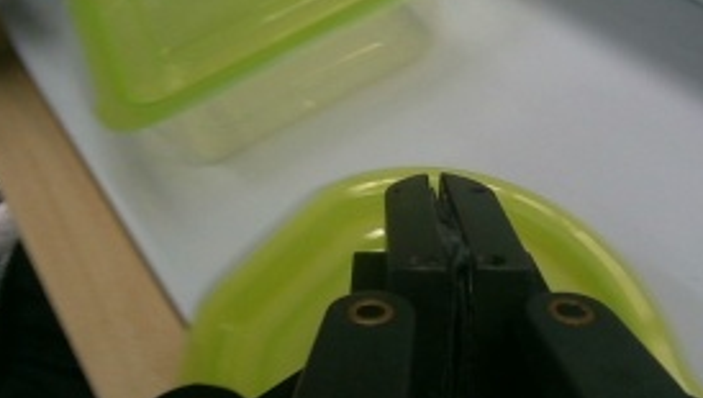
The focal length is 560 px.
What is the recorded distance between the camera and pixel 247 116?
256mm

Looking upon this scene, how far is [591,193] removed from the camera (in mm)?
201

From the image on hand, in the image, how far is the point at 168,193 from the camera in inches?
9.50

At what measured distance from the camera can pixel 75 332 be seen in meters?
0.234

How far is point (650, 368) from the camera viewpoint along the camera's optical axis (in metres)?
0.058

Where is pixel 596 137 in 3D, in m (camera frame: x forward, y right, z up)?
(0.212, 0.096, 0.024)

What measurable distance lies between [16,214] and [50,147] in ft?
0.122

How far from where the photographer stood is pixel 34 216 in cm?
27.1

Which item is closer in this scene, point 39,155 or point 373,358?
point 373,358

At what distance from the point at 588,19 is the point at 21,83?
0.298 metres

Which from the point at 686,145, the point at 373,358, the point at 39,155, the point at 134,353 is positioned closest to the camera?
the point at 373,358

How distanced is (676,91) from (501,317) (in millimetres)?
187

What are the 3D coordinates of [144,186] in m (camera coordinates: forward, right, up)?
(0.246, -0.088, 0.006)

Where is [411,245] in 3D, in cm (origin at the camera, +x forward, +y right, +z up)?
(8.5, 0.9, -0.7)

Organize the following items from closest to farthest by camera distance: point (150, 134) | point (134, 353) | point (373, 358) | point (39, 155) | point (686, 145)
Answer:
point (373, 358)
point (686, 145)
point (134, 353)
point (150, 134)
point (39, 155)

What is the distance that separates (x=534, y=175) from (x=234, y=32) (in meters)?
0.156

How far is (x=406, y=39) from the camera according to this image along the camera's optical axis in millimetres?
261

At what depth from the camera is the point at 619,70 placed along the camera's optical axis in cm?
22.6

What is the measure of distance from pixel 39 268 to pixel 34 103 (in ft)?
0.333

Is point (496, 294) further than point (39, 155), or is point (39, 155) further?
point (39, 155)

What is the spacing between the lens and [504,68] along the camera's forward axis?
24.0cm

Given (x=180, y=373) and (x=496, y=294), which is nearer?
(x=496, y=294)

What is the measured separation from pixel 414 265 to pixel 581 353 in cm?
2.5
